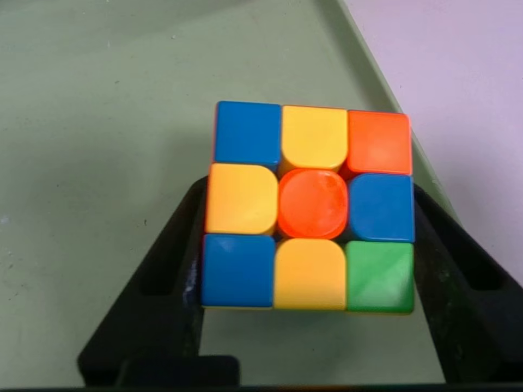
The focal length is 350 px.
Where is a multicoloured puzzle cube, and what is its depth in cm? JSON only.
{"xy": [310, 207], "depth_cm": 9.9}
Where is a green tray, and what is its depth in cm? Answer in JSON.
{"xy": [38, 164], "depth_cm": 14.4}
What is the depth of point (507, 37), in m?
0.18
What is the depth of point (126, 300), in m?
0.08
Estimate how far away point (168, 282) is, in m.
0.09
